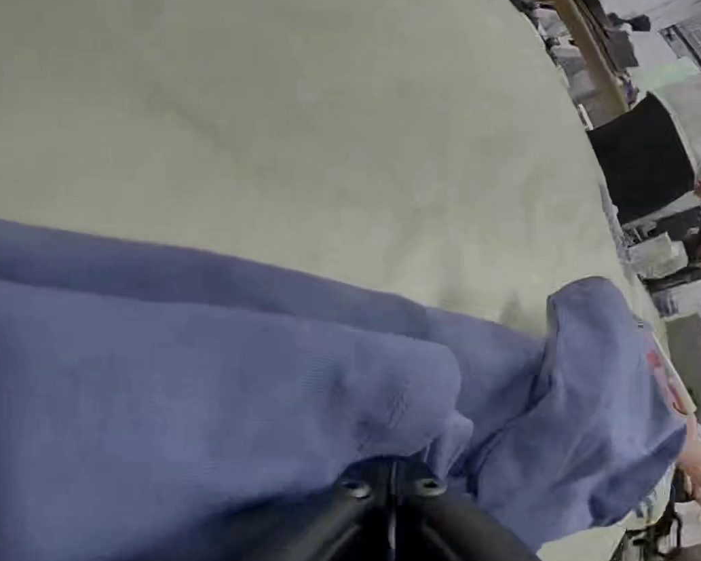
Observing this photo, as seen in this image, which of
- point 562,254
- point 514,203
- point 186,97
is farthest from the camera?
point 562,254

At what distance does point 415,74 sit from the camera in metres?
0.210

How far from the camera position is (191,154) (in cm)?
10.2

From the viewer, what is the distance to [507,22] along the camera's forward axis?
550 millimetres

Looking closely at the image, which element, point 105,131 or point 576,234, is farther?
point 576,234

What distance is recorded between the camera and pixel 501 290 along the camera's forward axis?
21.3cm

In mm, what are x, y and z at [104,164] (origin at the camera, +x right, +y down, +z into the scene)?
(-63, -29, 84)

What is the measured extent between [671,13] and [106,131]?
7.469 m

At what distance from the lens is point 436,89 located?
0.224m

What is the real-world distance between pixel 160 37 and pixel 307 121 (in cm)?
6.2

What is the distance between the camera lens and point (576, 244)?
1.212 feet

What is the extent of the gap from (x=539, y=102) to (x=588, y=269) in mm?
258

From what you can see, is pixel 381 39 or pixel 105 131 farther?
pixel 381 39

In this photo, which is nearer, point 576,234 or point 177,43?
point 177,43

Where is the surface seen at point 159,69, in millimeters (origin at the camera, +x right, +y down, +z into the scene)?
(-60, -65, 99)

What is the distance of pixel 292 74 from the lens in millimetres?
139

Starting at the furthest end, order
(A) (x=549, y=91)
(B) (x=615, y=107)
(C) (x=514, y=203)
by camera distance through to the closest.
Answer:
1. (B) (x=615, y=107)
2. (A) (x=549, y=91)
3. (C) (x=514, y=203)

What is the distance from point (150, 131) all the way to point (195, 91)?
0.076 ft

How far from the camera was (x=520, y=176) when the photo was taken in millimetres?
289

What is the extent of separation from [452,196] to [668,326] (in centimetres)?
369.5

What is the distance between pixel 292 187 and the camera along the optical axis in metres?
0.126

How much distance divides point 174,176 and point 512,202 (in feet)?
0.766

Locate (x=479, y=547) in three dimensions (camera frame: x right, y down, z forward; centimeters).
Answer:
(2.5, 5.3, 6.2)
